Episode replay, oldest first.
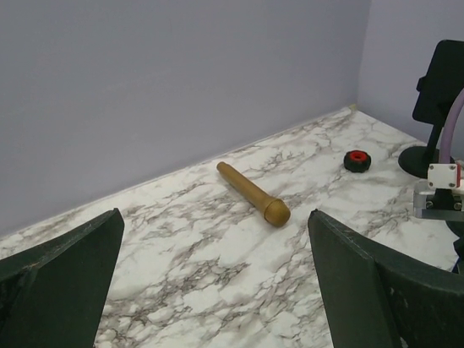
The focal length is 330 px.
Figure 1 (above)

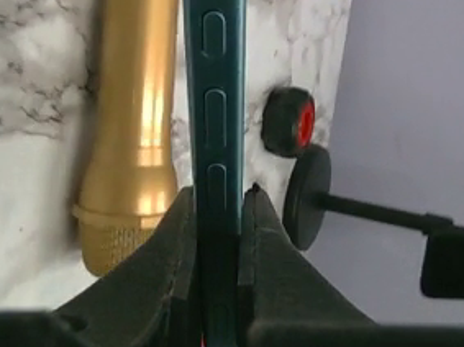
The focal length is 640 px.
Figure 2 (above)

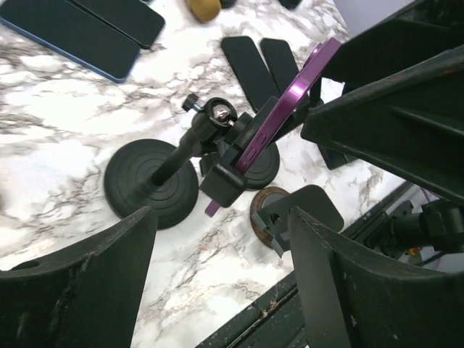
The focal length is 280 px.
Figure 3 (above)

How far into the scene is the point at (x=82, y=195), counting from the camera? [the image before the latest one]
28.8 centimeters.
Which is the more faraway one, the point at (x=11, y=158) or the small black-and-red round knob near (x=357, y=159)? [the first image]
The small black-and-red round knob near (x=357, y=159).
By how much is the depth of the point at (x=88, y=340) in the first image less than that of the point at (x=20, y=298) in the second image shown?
16.9 centimeters.
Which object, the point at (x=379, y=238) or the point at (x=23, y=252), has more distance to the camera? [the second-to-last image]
The point at (x=379, y=238).
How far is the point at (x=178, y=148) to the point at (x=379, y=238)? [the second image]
44.1 centimeters.
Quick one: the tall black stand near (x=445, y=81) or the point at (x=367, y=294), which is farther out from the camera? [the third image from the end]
The tall black stand near (x=445, y=81).
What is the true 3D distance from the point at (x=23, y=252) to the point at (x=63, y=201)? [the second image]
3.0 centimeters.
